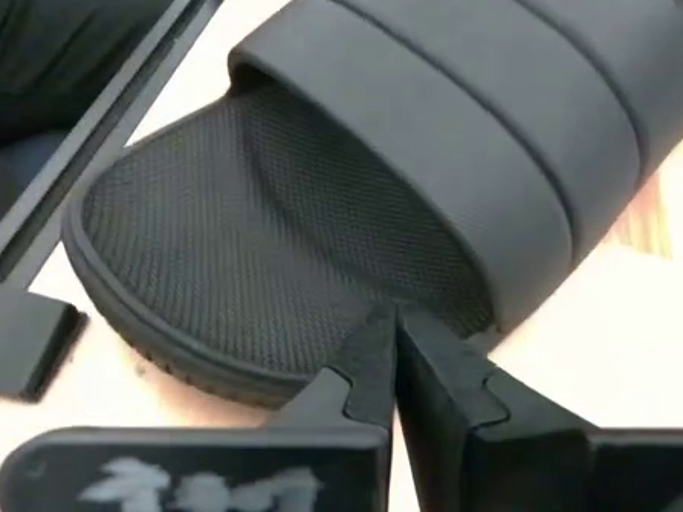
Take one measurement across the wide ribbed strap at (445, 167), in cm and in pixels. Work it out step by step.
True size ≈ 9.5 cm
Edges: (281, 11), (562, 279)
Size in the image = √((562 − 281)² + (279 − 11)²) = 388 px
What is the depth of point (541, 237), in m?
0.11
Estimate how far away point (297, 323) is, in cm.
11.2
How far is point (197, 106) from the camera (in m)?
0.17
